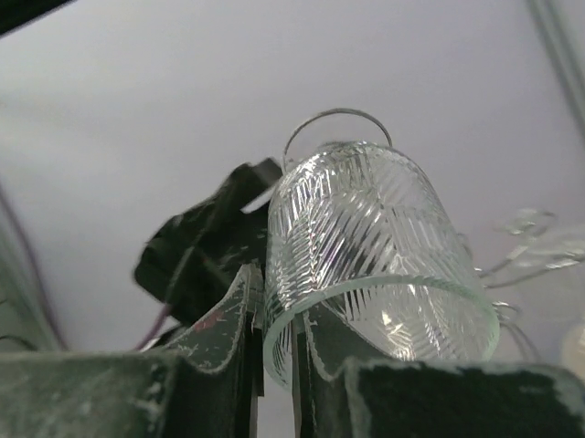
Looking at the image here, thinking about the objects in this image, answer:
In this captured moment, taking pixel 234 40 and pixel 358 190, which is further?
pixel 234 40

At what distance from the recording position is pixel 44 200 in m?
0.679

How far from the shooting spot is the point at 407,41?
0.671 m

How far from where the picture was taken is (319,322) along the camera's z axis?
9.1 cm

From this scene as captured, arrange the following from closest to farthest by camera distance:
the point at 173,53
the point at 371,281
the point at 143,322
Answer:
the point at 371,281, the point at 173,53, the point at 143,322

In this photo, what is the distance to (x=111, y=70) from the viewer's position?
0.661 metres

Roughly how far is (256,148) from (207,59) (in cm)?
16.8

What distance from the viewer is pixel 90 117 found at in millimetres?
667

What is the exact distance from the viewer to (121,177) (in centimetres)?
67.9

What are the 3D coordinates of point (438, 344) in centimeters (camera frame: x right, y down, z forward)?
(5.0, 4.4, 13.6)

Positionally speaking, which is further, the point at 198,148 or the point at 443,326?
the point at 198,148

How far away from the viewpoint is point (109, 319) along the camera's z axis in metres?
0.705

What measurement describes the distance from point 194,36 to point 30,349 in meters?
0.601

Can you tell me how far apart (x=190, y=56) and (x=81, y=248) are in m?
0.384

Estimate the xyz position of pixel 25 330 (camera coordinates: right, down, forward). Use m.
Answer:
(-0.459, 0.192, 0.666)

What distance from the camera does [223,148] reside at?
68.0 centimetres

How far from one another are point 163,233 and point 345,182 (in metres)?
0.253

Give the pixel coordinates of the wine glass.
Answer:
[358,228]
